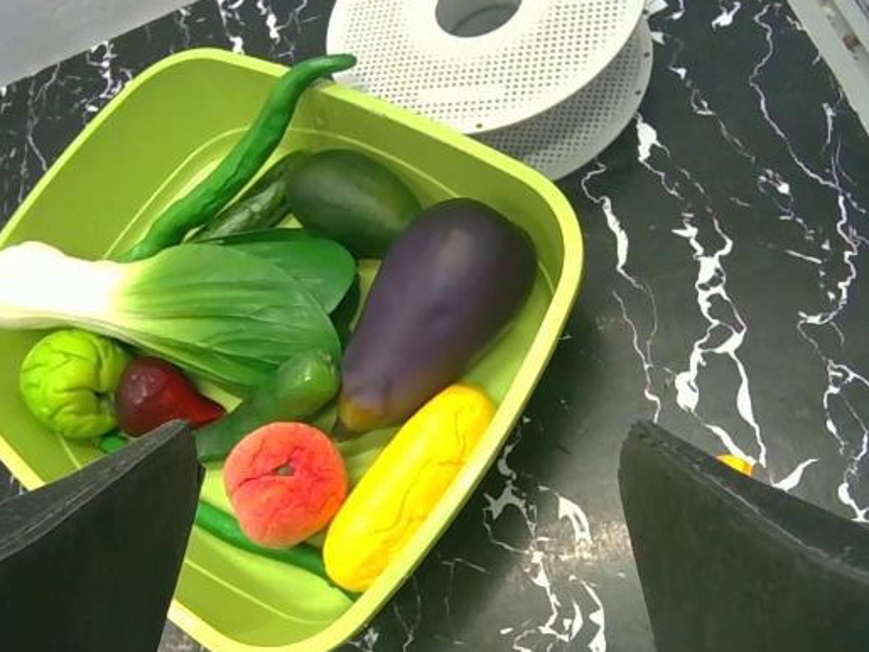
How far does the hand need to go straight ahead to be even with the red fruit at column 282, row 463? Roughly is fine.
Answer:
0.11 metres
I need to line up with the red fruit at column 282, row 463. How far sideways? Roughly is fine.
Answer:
0.06 metres to the left
